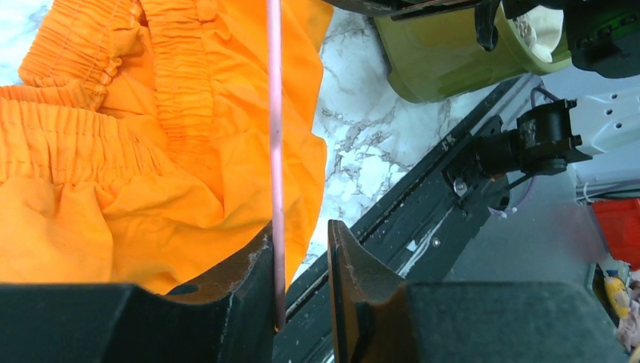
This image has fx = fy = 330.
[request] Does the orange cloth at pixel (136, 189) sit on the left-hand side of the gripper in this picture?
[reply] yes
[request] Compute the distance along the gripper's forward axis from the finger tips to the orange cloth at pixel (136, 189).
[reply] Around 3.5 cm forward.
